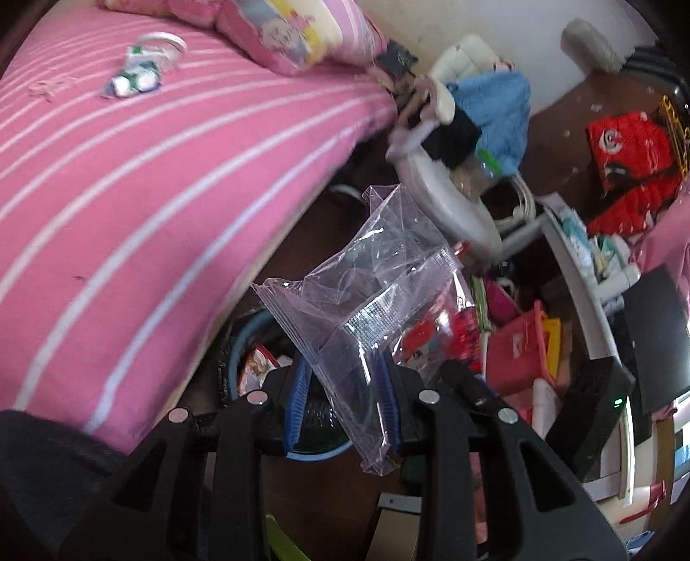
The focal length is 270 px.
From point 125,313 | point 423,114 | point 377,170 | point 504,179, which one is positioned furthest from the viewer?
point 377,170

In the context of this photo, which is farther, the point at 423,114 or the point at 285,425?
the point at 423,114

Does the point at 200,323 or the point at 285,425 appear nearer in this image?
the point at 285,425

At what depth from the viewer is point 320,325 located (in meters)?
0.132

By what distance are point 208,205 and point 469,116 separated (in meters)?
1.098

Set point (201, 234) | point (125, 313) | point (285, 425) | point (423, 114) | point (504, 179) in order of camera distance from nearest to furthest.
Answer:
point (285, 425) < point (125, 313) < point (201, 234) < point (423, 114) < point (504, 179)

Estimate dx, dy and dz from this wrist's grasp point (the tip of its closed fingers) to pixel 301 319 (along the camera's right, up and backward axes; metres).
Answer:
(-0.020, 0.016, 0.000)

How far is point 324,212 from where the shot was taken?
109.4 centimetres

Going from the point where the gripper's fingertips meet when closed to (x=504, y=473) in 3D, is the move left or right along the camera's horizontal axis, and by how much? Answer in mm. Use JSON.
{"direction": "right", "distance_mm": 42}

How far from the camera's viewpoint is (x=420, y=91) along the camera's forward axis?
781mm

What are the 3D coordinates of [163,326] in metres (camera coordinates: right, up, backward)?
(-0.160, -0.040, -0.195)

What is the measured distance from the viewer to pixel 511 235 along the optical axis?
891 millimetres

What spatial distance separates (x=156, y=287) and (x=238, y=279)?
127 mm

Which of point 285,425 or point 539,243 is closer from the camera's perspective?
point 285,425

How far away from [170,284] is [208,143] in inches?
6.60

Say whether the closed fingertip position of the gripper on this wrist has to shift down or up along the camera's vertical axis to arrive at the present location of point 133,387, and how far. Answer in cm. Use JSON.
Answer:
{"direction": "down", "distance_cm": 5.4}

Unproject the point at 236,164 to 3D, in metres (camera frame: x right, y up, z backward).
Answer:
(-0.127, 0.141, -0.279)

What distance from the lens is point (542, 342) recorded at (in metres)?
0.534

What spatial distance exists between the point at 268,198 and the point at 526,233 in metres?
0.938

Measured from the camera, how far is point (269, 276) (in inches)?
31.61

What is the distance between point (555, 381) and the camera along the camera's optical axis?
0.489 meters

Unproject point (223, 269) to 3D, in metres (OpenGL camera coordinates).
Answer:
(-0.133, 0.013, -0.274)

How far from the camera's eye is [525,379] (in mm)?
538

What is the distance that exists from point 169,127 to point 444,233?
2.391ft

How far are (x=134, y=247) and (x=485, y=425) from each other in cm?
25.5

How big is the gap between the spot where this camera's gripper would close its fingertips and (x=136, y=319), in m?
0.171

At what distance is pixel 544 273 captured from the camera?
91.4 cm
